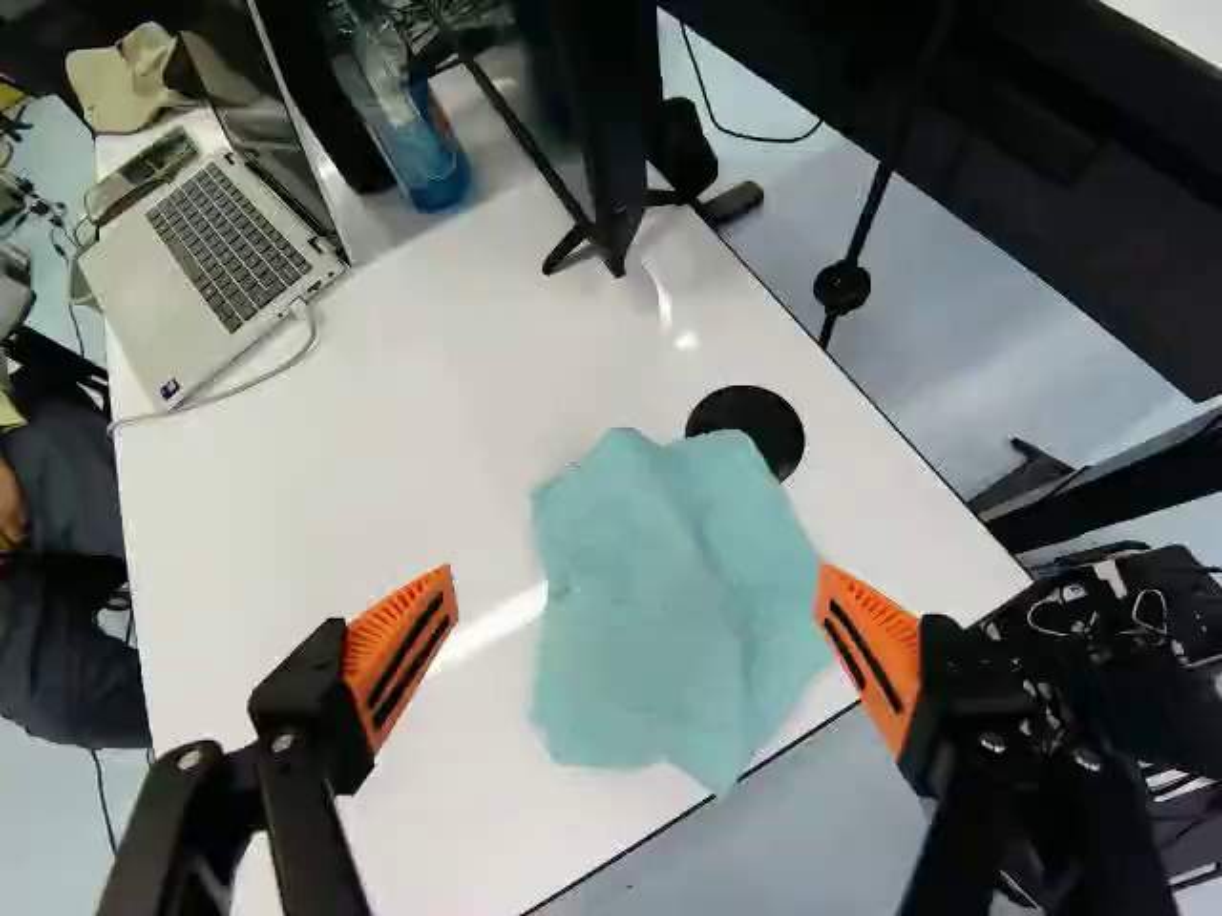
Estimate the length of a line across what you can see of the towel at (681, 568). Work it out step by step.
Actual size ~ 21.1 cm
Edges: (681, 437), (681, 770)
Size in the image = 770 - 437 = 333 px
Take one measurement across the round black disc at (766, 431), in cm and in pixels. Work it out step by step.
Actual size ~ 8.5 cm
Edges: (701, 400), (802, 449)
Size in the image = sqrt((802 - 701)**2 + (449 - 400)**2) = 112 px
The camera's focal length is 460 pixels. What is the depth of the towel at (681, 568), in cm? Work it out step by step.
Depth = focal length * actual size / size in the image = 460 * 21.1 / 333 = 29.1 cm
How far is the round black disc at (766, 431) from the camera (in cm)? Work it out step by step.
Depth = focal length * actual size / size in the image = 460 * 8.5 / 112 = 34.9 cm
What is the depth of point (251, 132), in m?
0.469
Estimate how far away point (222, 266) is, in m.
0.484
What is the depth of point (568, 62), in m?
0.253
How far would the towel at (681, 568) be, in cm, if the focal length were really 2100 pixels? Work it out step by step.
Depth = focal length * actual size / size in the image = 2100 * 21.1 / 333 = 133.1 cm
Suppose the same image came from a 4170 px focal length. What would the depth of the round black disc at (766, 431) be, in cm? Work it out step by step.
Depth = focal length * actual size / size in the image = 4170 * 8.5 / 112 = 316.5 cm
